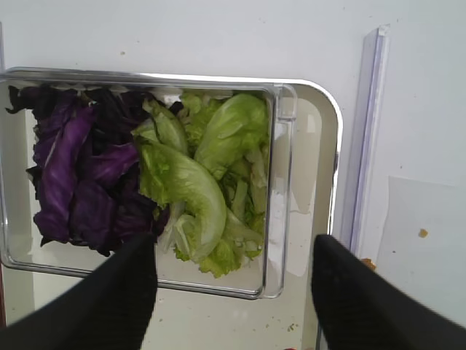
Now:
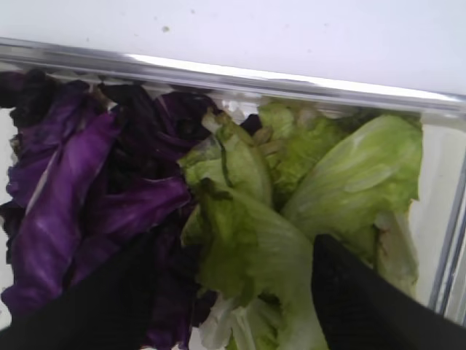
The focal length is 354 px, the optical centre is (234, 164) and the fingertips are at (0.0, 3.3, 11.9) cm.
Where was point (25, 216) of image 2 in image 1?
[44, 169]
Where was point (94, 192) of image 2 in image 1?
[83, 154]
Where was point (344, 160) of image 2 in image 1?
[218, 121]
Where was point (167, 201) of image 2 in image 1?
[128, 158]
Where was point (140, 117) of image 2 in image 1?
[109, 108]
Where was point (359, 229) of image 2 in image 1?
[234, 161]
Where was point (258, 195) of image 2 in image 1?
[178, 148]
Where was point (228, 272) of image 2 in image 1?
[156, 187]
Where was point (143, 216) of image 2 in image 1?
[115, 168]
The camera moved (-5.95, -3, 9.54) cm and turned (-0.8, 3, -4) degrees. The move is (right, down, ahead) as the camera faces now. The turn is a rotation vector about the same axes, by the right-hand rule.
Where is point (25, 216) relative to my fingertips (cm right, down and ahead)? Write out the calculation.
Same point in image 1: (44, 169)
Lens distortion: small
With the camera's turn undone = (44, 169) rotated by (0.8, -3, 4) degrees = (20, 150)
Disparity in y = 150 − 216 = -66 px
Pixels from centre = 150 − 164 = -14 px
Depth = (focal length × move down − pixels from centre × move ahead) / disparity = (354 × (-3) − (-14) × 9.54) / (-66) = (-1062 − (-133.56)) / (-66) = -928.44 / (-66) = 14.1 cm
Right of the camera = (x − centre x) × depth / focal length = (25 − 234) × 14.1 / 354 = -8.3 cm
Down from the camera = (y − centre y) × depth / focal length = (216 − 164) × 14.1 / 354 = 2.1 cm
Offset = (right, down, depth) − fingertips = (-8.3, 2.1, 14.1) − (0.0, 3.3, 11.9) = (-8.3, -1.2, 2.2) cm
Would closing now pinch that exact spot? no
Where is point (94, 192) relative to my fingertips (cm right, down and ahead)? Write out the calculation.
Same point in image 1: (83, 154)
Lens distortion: small
With the camera's turn undone = (83, 154) rotated by (0.8, -3, 4) degrees = (62, 137)
Disparity in y = 137 − 192 = -55 px
Pixels from centre = 137 − 164 = -27 px
Depth = (focal length × move down − pixels from centre × move ahead) / disparity = (354 × (-3) − (-27) × 9.54) / (-55) = (-1062 − (-257.58)) / (-55) = -804.42 / (-55) = 14.6 cm
Right of the camera = (x − centre x) × depth / focal length = (94 − 234) × 14.6 / 354 = -5.8 cm
Down from the camera = (y − centre y) × depth / focal length = (192 − 164) × 14.6 / 354 = 1.2 cm
Offset = (right, down, depth) − fingertips = (-5.8, 1.2, 14.6) − (0.0, 3.3, 11.9) = (-5.8, -2.1, 2.7) cm
Would closing now pinch that exact spot? no
